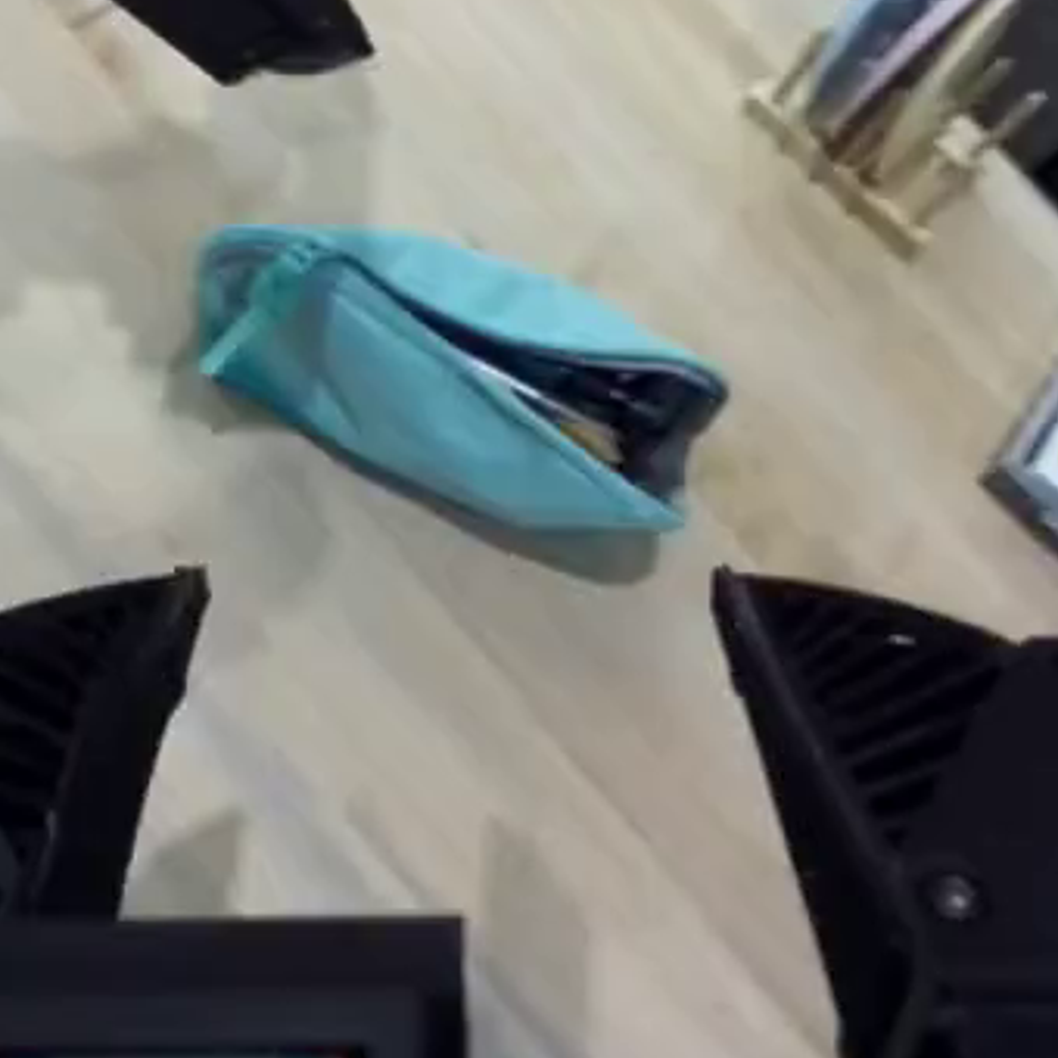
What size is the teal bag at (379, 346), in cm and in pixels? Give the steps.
Physical span ~ 22.2 cm
Edges: (200, 282), (683, 455)
Apparent span = sqrt((683 - 200)**2 + (455 - 282)**2) = 513 px
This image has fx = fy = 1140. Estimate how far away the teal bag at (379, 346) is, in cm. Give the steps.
Depth = focal length * physical span / apparent span = 1140 * 22.2 / 513 = 49.3 cm
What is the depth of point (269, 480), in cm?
50.6
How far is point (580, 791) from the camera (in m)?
0.50
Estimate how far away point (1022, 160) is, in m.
1.98
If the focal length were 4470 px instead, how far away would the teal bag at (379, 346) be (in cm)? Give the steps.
Depth = focal length * physical span / apparent span = 4470 * 22.2 / 513 = 193.4 cm
